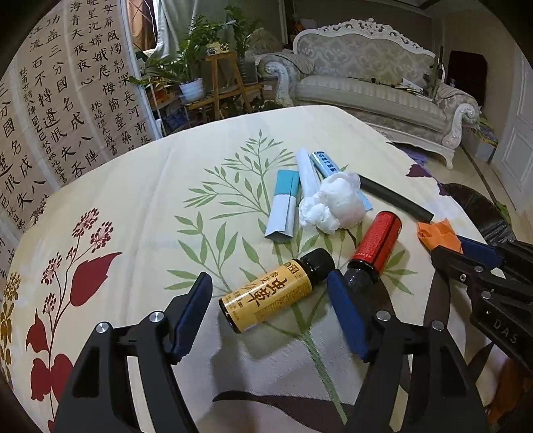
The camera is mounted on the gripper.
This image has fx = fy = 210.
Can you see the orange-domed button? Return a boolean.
False
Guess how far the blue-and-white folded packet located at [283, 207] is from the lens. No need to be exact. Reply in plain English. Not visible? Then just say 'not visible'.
Approximately 161 mm.
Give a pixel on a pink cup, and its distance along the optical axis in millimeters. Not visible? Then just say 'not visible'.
not visible
